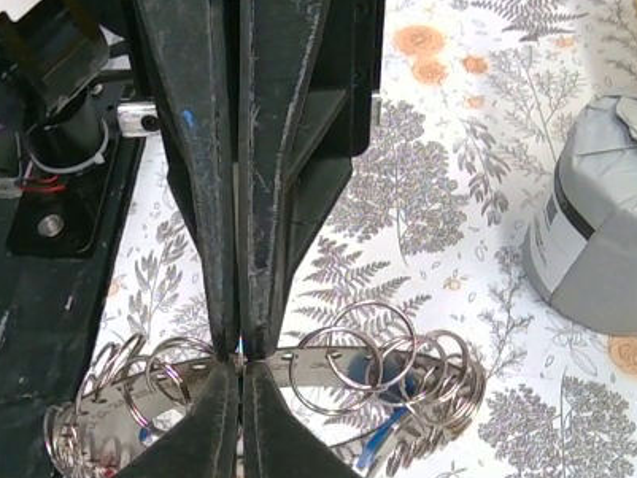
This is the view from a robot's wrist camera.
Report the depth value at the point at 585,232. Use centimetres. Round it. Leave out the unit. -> 36
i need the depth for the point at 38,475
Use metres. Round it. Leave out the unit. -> 0.36
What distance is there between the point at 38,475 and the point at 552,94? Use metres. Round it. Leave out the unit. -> 0.48
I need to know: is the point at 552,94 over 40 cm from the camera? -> yes
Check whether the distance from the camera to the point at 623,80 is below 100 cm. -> yes
